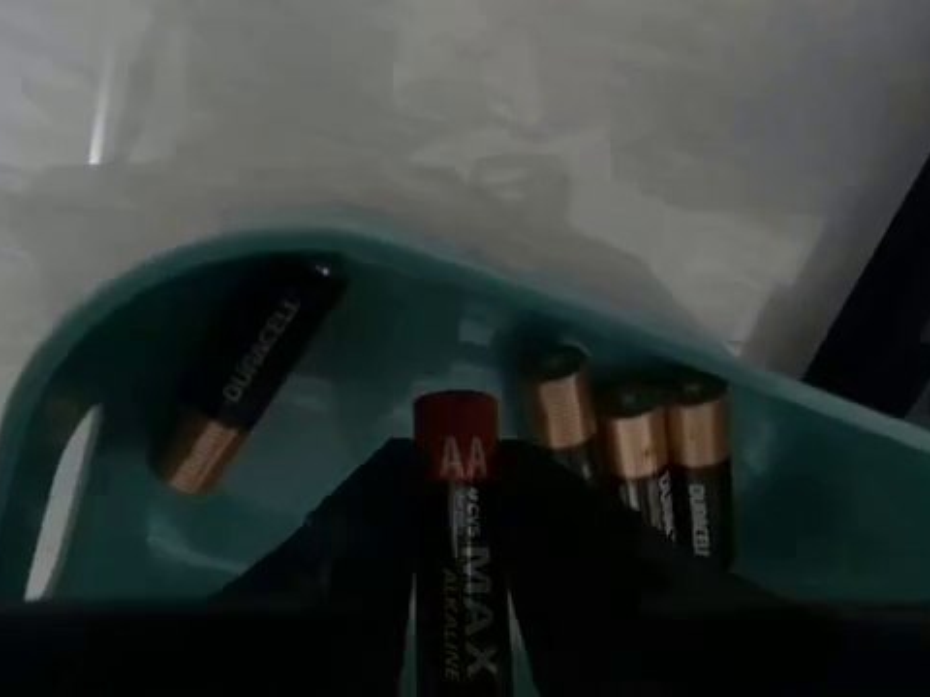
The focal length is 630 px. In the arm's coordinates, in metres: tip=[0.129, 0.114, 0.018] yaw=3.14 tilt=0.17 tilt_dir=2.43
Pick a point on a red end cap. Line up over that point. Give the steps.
Red end cap: pixel (456, 415)
Where the gripper would land: (458, 458)
Error right in the image: about -0.003 m
Error up in the image: about 0.015 m
Image right, in the arm's axes = (cos(yaw), sin(yaw)) = (cos(3.14), sin(3.14)) = (-1.000, 0.002)
Image up, in the arm's axes = (-sin(yaw), cos(yaw)) = (-0.002, -1.000)
Move = error right * image right + error up * image up = -0.003 * (-1.000, 0.002) + 0.015 * (-0.002, -1.000) = (0.003, -0.015) m
Goal = tip + move = (0.129, 0.114) + (0.003, -0.015) = (0.132, 0.099) m
Distance to move = sqrt(0.003^2 + (-0.015)^2) = 0.015 m
Lined up before the move (within 0.02 m)? 0.015 < 0.02, so yes
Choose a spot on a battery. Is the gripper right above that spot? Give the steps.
Battery: pixel (700, 403)
Where the gripper would land: (458, 458)
Error right in the image: about 0.052 m
Error up in the image: about 0.000 m
Image right, in the arm's axes = (cos(yaw), sin(yaw)) = (cos(3.14), sin(3.14)) = (-1.000, 0.002)
Image up, in the arm's axes = (-sin(yaw), cos(yaw)) = (-0.002, -1.000)
Move = error right * image right + error up * image up = 0.052 * (-1.000, 0.002) + 0.000 * (-0.002, -1.000) = (-0.052, 0.000) m
Goal = tip + move = (0.129, 0.114) + (-0.052, 0.000) = (0.077, 0.114) m
Distance to move = sqrt((-0.052)^2 + 0.000^2) = 0.052 m
Lined up (within 0.02 m)? 0.052 >= 0.02, so no
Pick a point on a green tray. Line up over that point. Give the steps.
Green tray: pixel (917, 548)
Where the gripper would land: (458, 458)
Error right in the image: about 0.085 m
Error up in the image: about -0.019 m
Image right, in the arm's axes = (cos(yaw), sin(yaw)) = (cos(3.14), sin(3.14)) = (-1.000, 0.002)
Image up, in the arm's axes = (-sin(yaw), cos(yaw)) = (-0.002, -1.000)
Move = error right * image right + error up * image up = 0.085 * (-1.000, 0.002) + (-0.019) * (-0.002, -1.000) = (-0.085, 0.019) m
Goal = tip + move = (0.129, 0.114) + (-0.085, 0.019) = (0.044, 0.133) m
Distance to move = sqrt((-0.085)^2 + 0.019^2) = 0.087 m
Lined up before the move (within 0.02 m)? 0.087 >= 0.02, so no
